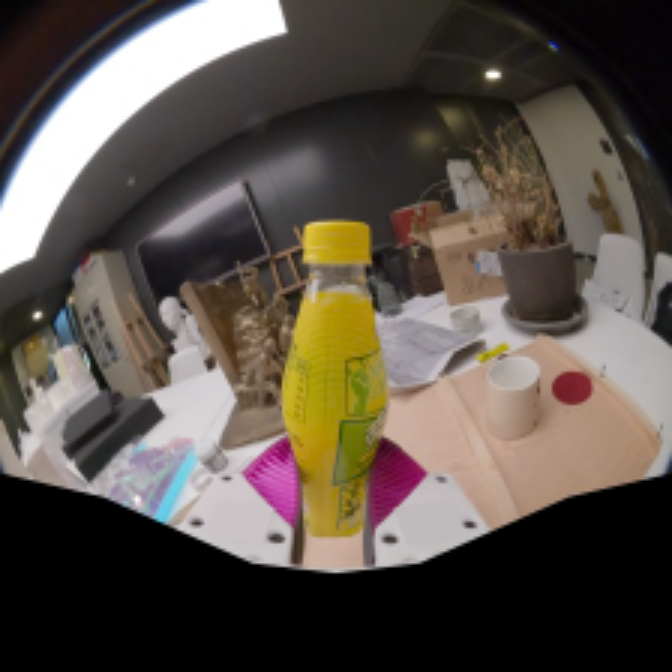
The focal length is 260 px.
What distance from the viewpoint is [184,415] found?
0.83m

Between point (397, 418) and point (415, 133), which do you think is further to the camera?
point (415, 133)

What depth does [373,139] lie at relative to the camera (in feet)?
6.85

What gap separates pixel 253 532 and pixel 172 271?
2975mm

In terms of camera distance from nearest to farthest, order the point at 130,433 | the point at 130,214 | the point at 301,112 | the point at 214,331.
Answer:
the point at 214,331 → the point at 130,433 → the point at 301,112 → the point at 130,214

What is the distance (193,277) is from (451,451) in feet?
9.05

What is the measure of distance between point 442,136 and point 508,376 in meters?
2.96

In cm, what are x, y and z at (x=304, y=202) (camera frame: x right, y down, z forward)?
(-30.9, -127.9, 229.4)

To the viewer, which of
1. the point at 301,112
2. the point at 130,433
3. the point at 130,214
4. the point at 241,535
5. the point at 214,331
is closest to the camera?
the point at 241,535

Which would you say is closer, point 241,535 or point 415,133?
point 241,535

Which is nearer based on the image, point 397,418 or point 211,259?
point 397,418

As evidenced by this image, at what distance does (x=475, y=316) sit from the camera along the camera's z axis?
0.62m

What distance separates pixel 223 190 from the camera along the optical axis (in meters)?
2.14

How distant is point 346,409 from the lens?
3.99 inches

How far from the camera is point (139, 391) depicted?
2507 mm

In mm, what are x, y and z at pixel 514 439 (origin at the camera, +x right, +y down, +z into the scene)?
(261, 153, 295)

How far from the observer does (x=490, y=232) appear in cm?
71.0

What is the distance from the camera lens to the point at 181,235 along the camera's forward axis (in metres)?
2.25

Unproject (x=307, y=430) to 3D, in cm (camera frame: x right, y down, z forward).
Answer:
(-1.2, 4.0, 10.5)

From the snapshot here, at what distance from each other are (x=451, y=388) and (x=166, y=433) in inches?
35.35

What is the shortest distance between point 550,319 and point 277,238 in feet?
7.84

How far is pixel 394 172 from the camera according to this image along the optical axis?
2206 millimetres

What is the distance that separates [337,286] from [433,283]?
7.324ft
